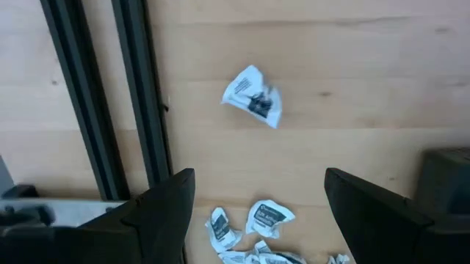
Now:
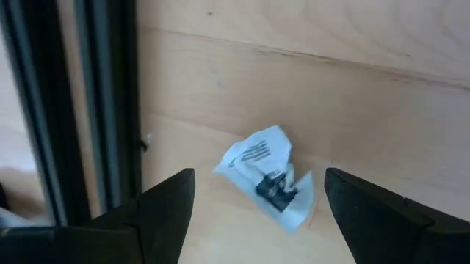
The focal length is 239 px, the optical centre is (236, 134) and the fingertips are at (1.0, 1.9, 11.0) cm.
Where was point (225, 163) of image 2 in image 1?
[226, 98]
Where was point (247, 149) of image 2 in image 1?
[236, 85]
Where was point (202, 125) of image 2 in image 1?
[205, 80]
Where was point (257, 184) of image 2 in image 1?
[248, 104]
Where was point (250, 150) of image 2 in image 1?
[239, 85]
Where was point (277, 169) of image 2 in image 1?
[257, 91]
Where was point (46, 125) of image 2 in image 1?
[93, 105]
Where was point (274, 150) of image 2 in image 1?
[253, 81]
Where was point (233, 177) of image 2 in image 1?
[233, 105]
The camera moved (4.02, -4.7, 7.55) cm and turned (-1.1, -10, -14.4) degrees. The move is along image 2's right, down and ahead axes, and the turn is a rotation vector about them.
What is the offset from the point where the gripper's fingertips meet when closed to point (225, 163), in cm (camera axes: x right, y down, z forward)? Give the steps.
Match in image 1: (226, 98)
Lens distortion: small
Without the rotation = (226, 98) rotated by (1.1, 10, 14.4) degrees = (278, 97)
Disparity in y = 97 - 163 = -66 px
Pixels from centre = 97 - 134 = -37 px
Depth = (focal length * move down - pixels from centre * move ahead) / disparity = (239 * (-4.7) - (-37) * 7.55) / (-66) = (-1123.3 - (-279.35)) / (-66) = -843.95 / (-66) = 12.8 cm
Right of the camera = (x - centre x) * depth / focal length = (225 - 236) * 12.8 / 239 = -0.6 cm
Down from the camera = (y - centre y) * depth / focal length = (163 - 134) * 12.8 / 239 = 1.6 cm
Offset = (right, down, depth) - fingertips = (-0.6, 1.6, 12.8) - (1.0, 1.9, 11.0) = (-1.6, -0.3, 1.8) cm
Is that point where the fingertips would close? no
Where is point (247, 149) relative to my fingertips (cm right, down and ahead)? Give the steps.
Match in image 1: (236, 85)
Lens distortion: small
Without the rotation = (236, 85) rotated by (1.1, 10, 14.4) degrees = (291, 86)
Disparity in y = 86 - 149 = -63 px
Pixels from centre = 86 - 134 = -48 px
Depth = (focal length * move down - pixels from centre * move ahead) / disparity = (239 * (-4.7) - (-48) * 7.55) / (-63) = (-1123.3 - (-362.4)) / (-63) = -760.9 / (-63) = 12.1 cm
Right of the camera = (x - centre x) * depth / focal length = (247 - 236) * 12.1 / 239 = 0.6 cm
Down from the camera = (y - centre y) * depth / focal length = (149 - 134) * 12.1 / 239 = 0.8 cm
Offset = (right, down, depth) - fingertips = (0.6, 0.8, 12.1) - (1.0, 1.9, 11.0) = (-0.4, -1.1, 1.1) cm
Is that point where the fingertips would close? maybe
